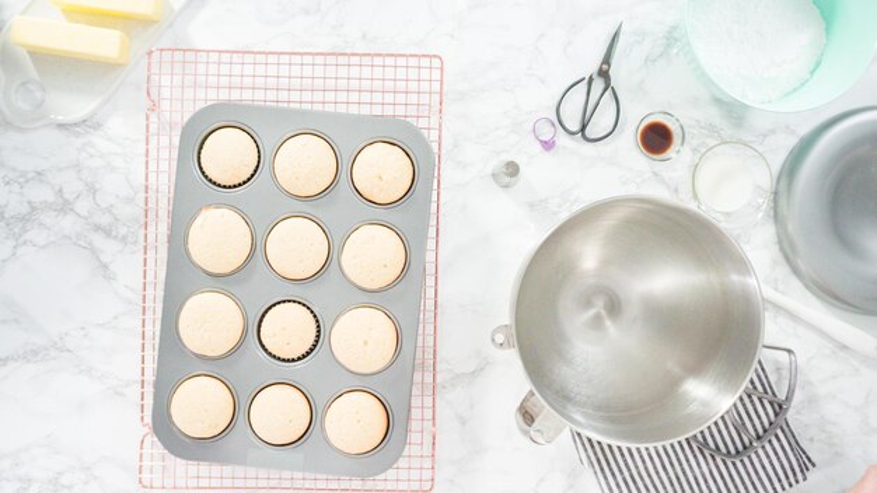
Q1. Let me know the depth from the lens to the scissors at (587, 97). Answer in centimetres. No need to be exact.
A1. Around 122 cm.

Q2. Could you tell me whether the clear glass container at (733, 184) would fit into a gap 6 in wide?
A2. Yes.

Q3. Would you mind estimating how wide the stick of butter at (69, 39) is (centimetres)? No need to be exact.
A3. Around 3 cm.

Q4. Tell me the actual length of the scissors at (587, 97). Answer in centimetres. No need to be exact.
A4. Around 13 cm.

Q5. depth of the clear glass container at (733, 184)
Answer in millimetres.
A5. Around 1220 mm.

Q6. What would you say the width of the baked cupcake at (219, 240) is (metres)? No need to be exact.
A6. Around 0.07 m.

